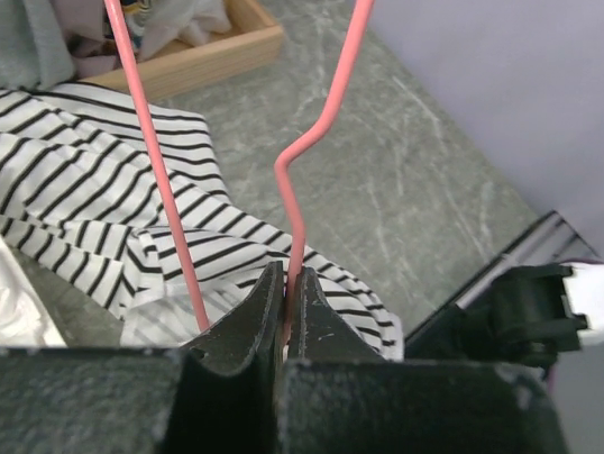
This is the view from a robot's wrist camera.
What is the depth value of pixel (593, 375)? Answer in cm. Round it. Roughly 54 cm.
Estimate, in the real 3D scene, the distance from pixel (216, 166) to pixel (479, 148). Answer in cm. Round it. Close to 43 cm.
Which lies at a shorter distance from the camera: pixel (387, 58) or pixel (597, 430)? Pixel (597, 430).
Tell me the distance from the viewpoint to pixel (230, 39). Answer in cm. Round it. I'd say 54 cm.
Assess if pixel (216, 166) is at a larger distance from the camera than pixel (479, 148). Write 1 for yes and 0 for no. 0
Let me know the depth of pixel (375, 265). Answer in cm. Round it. Around 52 cm.
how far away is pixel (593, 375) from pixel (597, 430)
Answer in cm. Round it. Around 7 cm, point to point.
